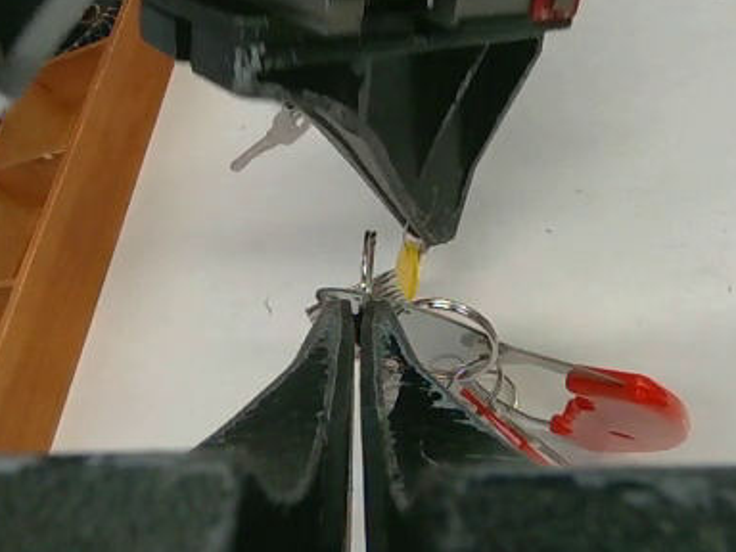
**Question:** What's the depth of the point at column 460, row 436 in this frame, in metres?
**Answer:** 0.083

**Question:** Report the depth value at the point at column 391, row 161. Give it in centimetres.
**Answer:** 20.9

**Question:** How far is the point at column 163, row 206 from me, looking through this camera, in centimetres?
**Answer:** 43.2

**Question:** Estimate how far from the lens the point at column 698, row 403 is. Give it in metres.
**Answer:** 0.246

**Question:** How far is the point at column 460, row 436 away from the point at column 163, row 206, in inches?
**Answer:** 14.8

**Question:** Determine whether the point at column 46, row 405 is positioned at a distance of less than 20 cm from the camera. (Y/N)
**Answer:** N

